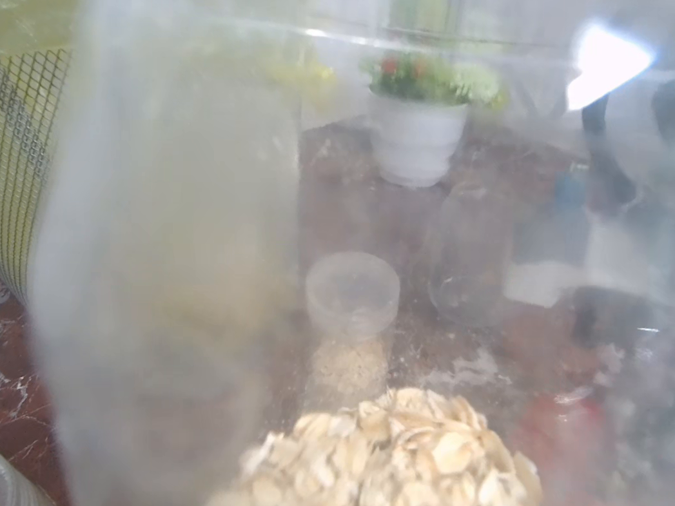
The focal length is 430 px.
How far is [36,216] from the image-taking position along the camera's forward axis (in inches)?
9.06

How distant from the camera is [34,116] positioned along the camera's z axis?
0.190m

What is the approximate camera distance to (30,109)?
187 mm

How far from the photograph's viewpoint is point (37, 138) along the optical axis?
7.71 inches

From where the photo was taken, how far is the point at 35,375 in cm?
33.9
